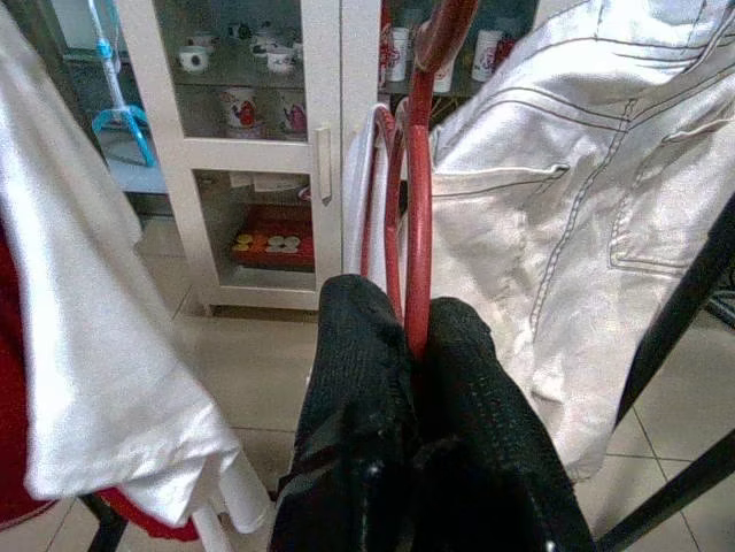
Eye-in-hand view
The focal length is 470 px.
Work out how far the point at <169, 139> is from the camera's viewpoint. Use millimeters.
871mm, roughly.
How much farther from the camera is the point at <171, 63> than the point at <619, 345> in millimeters?
It's 462mm deeper.
Could you estimate how much farther the point at <718, 125> is from the camera than the point at <417, 66> in millimeters?
174mm, approximately.
